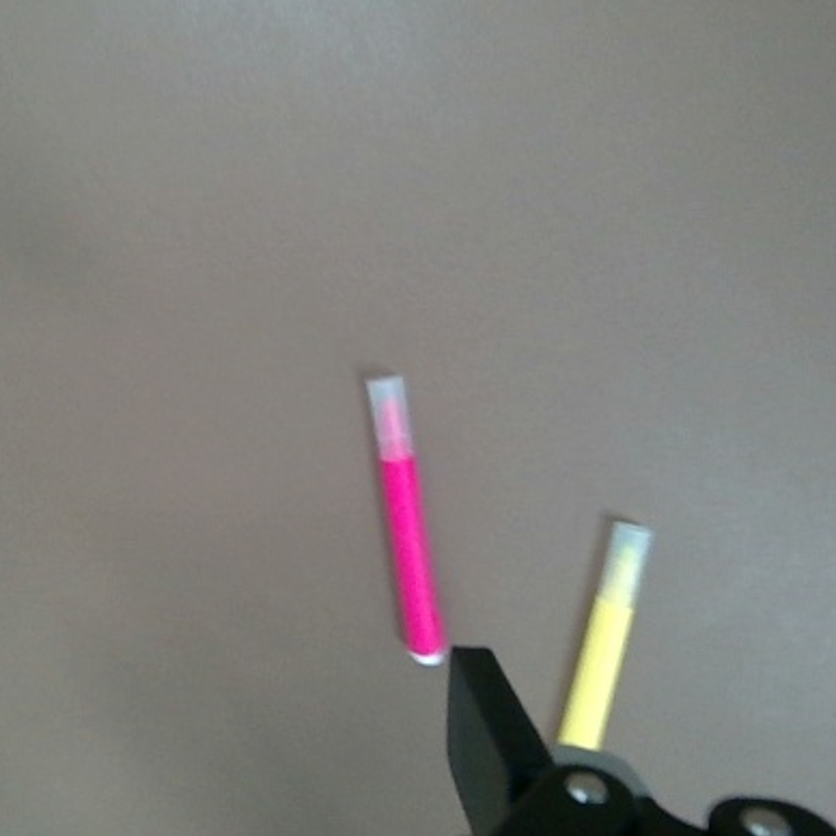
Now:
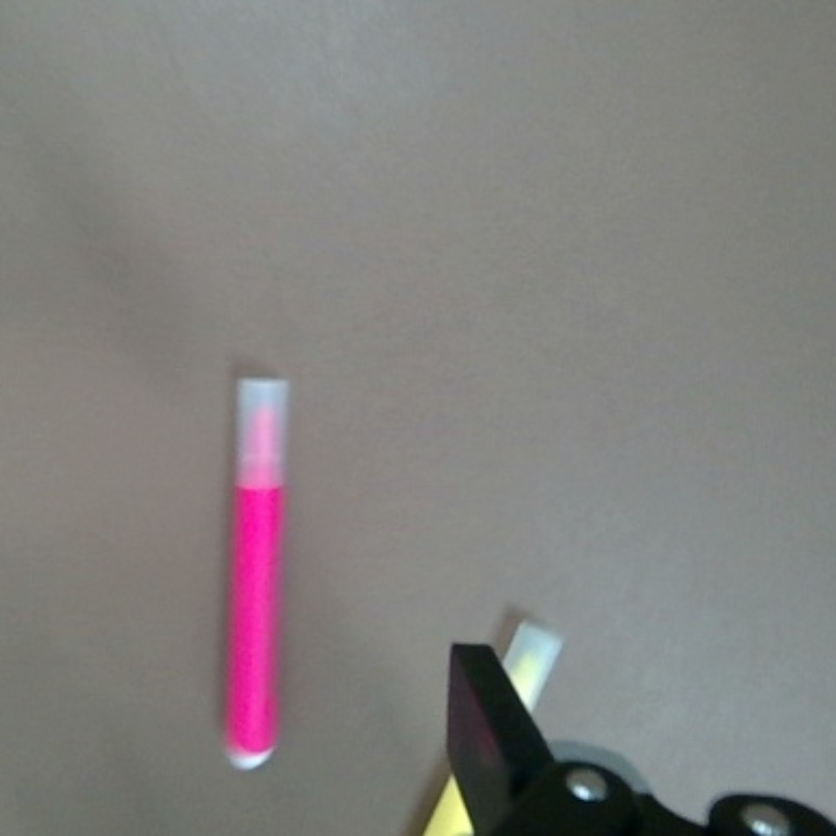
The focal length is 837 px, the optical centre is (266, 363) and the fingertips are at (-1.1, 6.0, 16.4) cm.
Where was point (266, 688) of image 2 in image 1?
[431, 603]
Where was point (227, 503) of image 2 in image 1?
[375, 472]
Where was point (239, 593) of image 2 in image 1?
[397, 539]
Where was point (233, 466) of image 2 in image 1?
[374, 445]
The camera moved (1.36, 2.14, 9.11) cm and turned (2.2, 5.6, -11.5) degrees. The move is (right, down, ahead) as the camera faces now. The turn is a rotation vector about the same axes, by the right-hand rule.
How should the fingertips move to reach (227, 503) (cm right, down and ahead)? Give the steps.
In image 1: (375, 472)
Lens distortion: small
Corrected for the turn = (375, 472) rotated by (-2.2, -5.6, 11.5) degrees = (266, 515)
Shift in x = 266 − 227 = 39 px
Pixels from centre = 266 − 266 = 0 px
Depth = (focal length × move right − pixels from centre × move ahead) / shift = (837 × 1.36 − 0 × 9.11) / 39 = (1138.32 − 0) / 39 = 1138.32 / 39 = 29.2 cm
Right of the camera = (x − centre x) × depth / focal length = (227 − 266) × 29.2 / 837 = -1.4 cm
Down from the camera = (y − centre y) × depth / focal length = (503 − 363) × 29.2 / 837 = 4.9 cm
Offset = (right, down, depth) − fingertips = (-1.4, 4.9, 29.2) − (-1.1, 6.0, 16.4) = (-0.3, -1.1, 12.8) cm
Would the fingertips close on that exact spot? no
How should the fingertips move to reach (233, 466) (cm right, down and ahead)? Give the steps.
In image 1: (374, 445)
Lens distortion: small
Corrected for the turn = (374, 445) rotated by (-2.2, -5.6, 11.5) degrees = (271, 488)
Shift in x = 271 − 233 = 38 px
Pixels from centre = 271 − 266 = 5 px
Depth = (focal length × move right − pixels from centre × move ahead) / shift = (837 × 1.36 − 5 × 9.11) / 38 = (1138.32 − 45.55) / 38 = 1092.77 / 38 = 28.8 cm
Right of the camera = (x − centre x) × depth / focal length = (233 − 266) × 28.8 / 837 = -1.1 cm
Down from the camera = (y − centre y) × depth / focal length = (466 − 363) × 28.8 / 837 = 3.5 cm
Offset = (right, down, depth) − fingertips = (-1.1, 3.5, 28.8) − (-1.1, 6.0, 16.4) = (0.0, -2.5, 12.4) cm
Would the fingertips close on that exact spot? no
